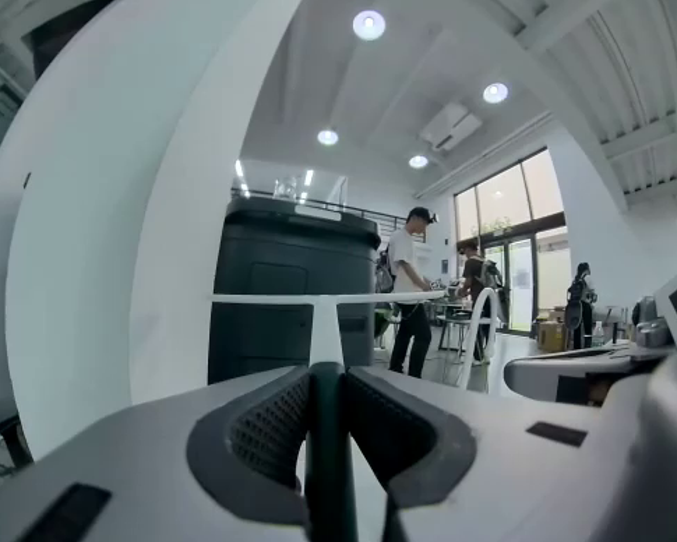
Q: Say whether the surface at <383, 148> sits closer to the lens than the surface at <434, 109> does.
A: Nope
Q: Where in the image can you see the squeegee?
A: <324, 306>
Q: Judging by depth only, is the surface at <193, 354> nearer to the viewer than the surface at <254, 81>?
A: Yep
